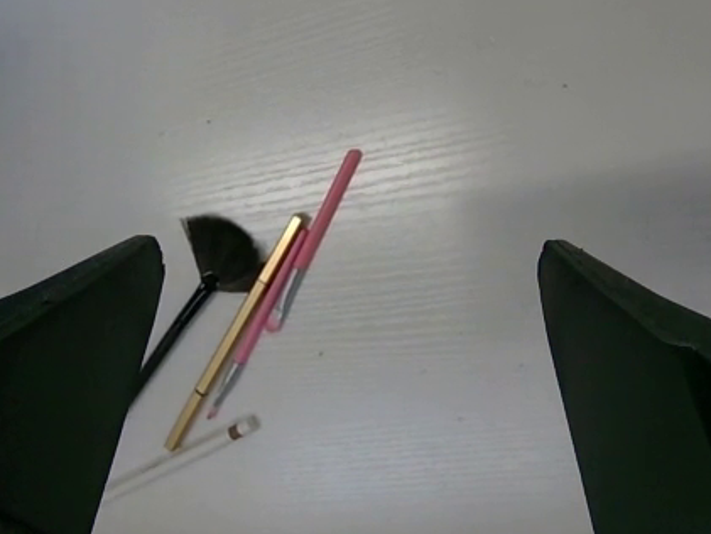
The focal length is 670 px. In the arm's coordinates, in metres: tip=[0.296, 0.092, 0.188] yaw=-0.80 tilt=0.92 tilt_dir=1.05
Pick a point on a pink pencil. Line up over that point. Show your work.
Pink pencil: at (274, 293)
Where the gripper would land: (484, 210)
Error right in the image ≈ -0.108 m
Error up in the image ≈ -0.045 m
Image right, in the arm's axes = (cos(yaw), sin(yaw)) = (cos(-0.80), sin(-0.80)) = (0.697, -0.717)
Image up, in the arm's axes = (-sin(yaw), cos(yaw)) = (0.717, 0.697)
Move = error right * image right + error up * image up = -0.108 * (0.697, -0.717) + (-0.045) * (0.717, 0.697) = (-0.108, 0.046) m
Goal = tip + move = (0.296, 0.092) + (-0.108, 0.046) = (0.188, 0.138) m
Distance to move = sqrt((-0.108)^2 + 0.046^2) = 0.117 m
Lined up before the move (within 0.02 m)? 0.117 >= 0.02, so no
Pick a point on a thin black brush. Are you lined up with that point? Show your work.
Thin black brush: at (228, 257)
Where the gripper would land: (484, 210)
Error right in the image ≈ -0.133 m
Error up in the image ≈ -0.028 m
Image right, in the arm's axes = (cos(yaw), sin(yaw)) = (cos(-0.80), sin(-0.80)) = (0.697, -0.717)
Image up, in the arm's axes = (-sin(yaw), cos(yaw)) = (0.717, 0.697)
Move = error right * image right + error up * image up = -0.133 * (0.697, -0.717) + (-0.028) * (0.717, 0.697) = (-0.113, 0.076) m
Goal = tip + move = (0.296, 0.092) + (-0.113, 0.076) = (0.183, 0.168) m
Distance to move = sqrt((-0.113)^2 + 0.076^2) = 0.136 m
Lined up (within 0.02 m)? 0.136 >= 0.02, so no
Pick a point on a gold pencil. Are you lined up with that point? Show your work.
Gold pencil: at (296, 223)
Where the gripper would land: (484, 210)
Error right in the image ≈ -0.095 m
Error up in the image ≈ -0.008 m
Image right, in the arm's axes = (cos(yaw), sin(yaw)) = (cos(-0.80), sin(-0.80)) = (0.697, -0.717)
Image up, in the arm's axes = (-sin(yaw), cos(yaw)) = (0.717, 0.697)
Move = error right * image right + error up * image up = -0.095 * (0.697, -0.717) + (-0.008) * (0.717, 0.697) = (-0.072, 0.063) m
Goal = tip + move = (0.296, 0.092) + (-0.072, 0.063) = (0.224, 0.155) m
Distance to move = sqrt((-0.072)^2 + 0.063^2) = 0.096 m
Lined up (within 0.02 m)? 0.096 >= 0.02, so no
